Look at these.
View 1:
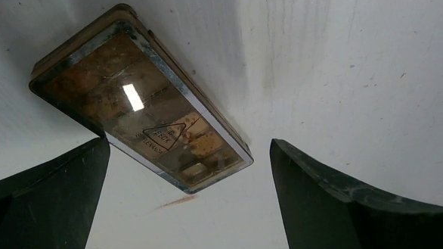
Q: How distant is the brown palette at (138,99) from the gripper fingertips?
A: 3.0 cm
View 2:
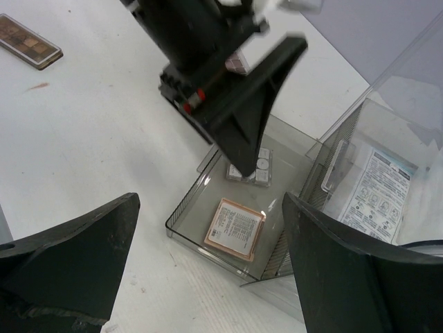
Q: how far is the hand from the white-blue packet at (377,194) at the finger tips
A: 21.1 cm
